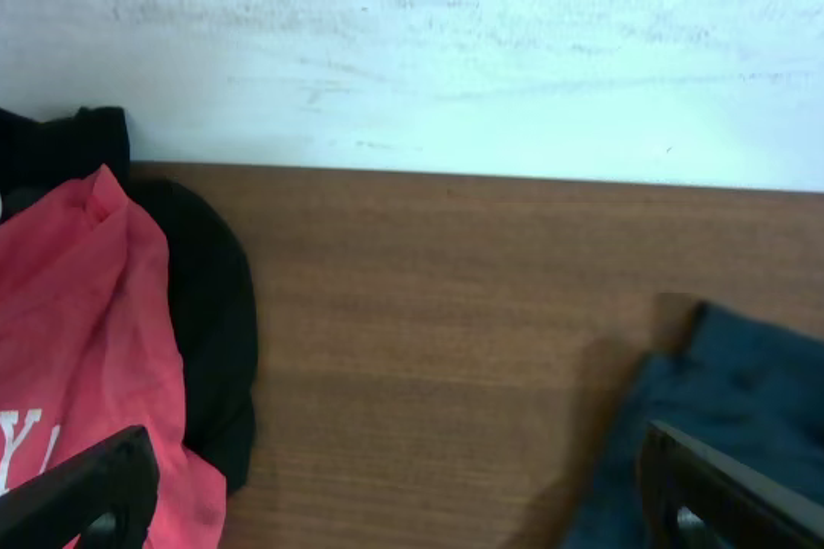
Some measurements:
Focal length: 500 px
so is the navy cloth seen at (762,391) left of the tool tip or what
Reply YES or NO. NO
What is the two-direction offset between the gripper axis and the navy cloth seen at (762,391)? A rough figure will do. right by 20 cm and down by 11 cm
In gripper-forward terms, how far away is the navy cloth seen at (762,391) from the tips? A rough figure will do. 15 cm
